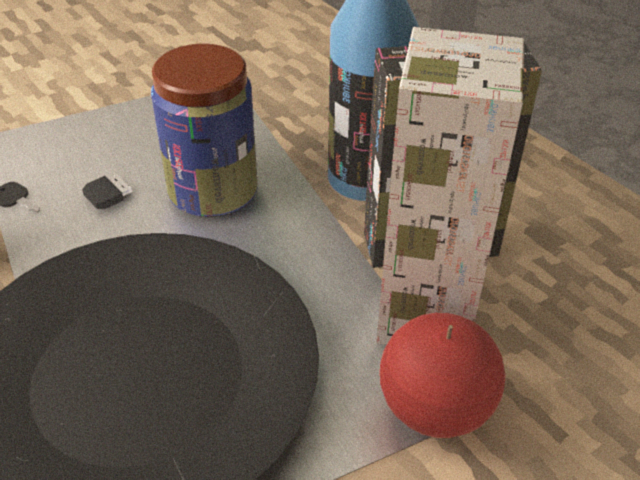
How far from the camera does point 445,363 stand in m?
0.45

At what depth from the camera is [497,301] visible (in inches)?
22.98

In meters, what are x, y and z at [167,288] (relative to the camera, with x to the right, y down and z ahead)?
(-0.114, 0.036, 0.581)

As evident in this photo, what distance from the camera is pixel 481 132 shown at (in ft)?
1.36

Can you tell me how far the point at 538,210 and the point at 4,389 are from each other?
0.44 meters

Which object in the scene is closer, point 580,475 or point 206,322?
point 580,475

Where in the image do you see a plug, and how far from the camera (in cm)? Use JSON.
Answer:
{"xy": [106, 191], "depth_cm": 65.8}

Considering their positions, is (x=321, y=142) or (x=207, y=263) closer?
(x=207, y=263)

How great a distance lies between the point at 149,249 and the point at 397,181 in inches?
9.15

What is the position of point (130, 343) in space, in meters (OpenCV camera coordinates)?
(-0.133, 0.073, 0.545)

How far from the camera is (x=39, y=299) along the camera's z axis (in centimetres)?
56.2

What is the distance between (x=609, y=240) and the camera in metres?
0.63

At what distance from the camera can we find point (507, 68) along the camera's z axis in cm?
42.1

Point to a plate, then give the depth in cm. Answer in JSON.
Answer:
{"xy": [152, 363], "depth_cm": 53.3}

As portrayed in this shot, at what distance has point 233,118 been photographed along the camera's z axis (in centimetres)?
58.6

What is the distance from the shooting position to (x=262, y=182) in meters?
0.68

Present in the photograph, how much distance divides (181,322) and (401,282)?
0.17 m

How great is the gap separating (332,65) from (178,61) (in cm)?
11.8

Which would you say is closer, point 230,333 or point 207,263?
point 230,333
